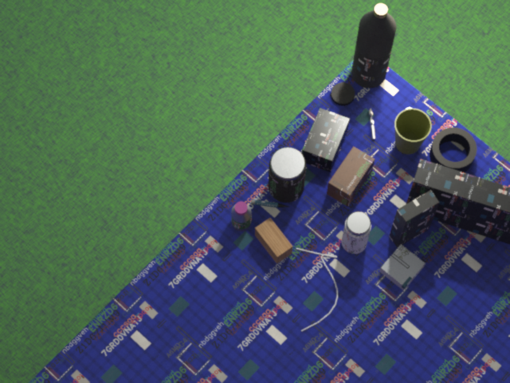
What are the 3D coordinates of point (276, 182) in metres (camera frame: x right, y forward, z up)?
(0.051, 2.827, 0.021)

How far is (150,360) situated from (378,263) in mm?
583

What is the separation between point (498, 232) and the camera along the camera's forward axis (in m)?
2.852

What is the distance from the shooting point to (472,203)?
275.2 centimetres

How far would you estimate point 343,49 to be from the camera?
12.731 feet

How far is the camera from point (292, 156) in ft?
9.242

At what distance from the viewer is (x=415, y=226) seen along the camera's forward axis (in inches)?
110.58

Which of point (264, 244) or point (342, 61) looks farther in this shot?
point (342, 61)

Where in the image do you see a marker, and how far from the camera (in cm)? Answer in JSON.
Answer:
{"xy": [268, 203], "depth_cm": 291.8}

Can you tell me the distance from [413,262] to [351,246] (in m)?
0.153

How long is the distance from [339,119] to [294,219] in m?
0.269

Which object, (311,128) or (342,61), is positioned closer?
(311,128)

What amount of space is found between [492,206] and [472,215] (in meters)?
0.083

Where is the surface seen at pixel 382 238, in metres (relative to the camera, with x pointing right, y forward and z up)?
(0.304, 2.898, -0.112)

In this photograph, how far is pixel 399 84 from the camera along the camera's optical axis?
3053 millimetres

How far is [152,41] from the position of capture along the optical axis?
153.12 inches

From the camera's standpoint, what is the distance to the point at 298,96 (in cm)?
381.5

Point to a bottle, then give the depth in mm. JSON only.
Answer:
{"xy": [373, 47], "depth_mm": 2857}

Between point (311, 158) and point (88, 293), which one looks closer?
point (311, 158)
